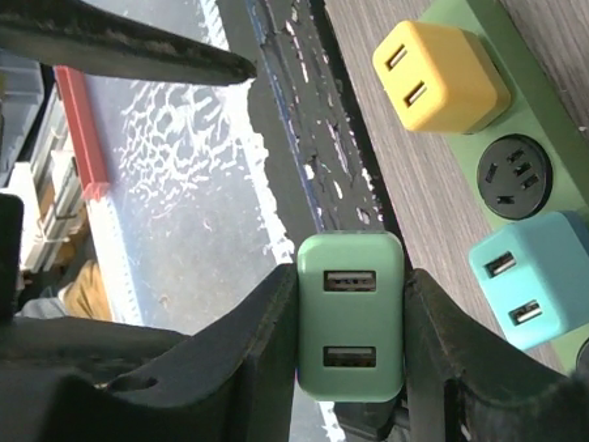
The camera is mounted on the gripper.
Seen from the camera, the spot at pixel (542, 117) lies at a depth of 22 cm.
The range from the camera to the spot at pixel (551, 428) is 4 cm.
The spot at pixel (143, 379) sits 8 cm from the camera.
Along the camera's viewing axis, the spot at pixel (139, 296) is 72 cm out.
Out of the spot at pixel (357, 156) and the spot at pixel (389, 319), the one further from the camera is the spot at pixel (357, 156).
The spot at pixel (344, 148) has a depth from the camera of 37 cm.
